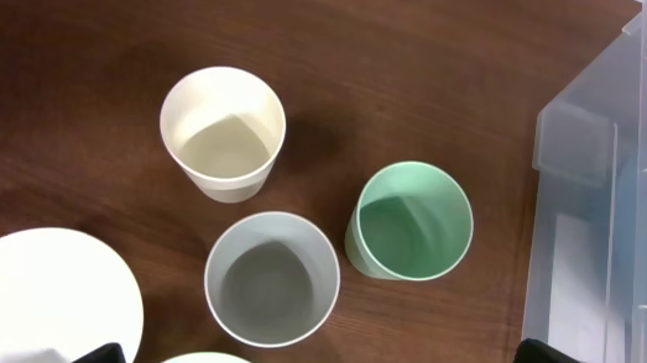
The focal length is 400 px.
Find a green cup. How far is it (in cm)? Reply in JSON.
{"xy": [411, 222], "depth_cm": 32.5}
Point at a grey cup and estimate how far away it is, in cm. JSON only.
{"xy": [272, 278], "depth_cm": 30.8}
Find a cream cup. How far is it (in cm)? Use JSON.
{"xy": [223, 132], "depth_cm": 31.7}
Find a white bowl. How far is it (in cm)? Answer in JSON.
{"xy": [27, 325], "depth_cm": 27.2}
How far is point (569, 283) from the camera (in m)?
0.35
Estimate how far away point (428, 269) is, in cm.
28.2
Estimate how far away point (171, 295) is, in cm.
29.8
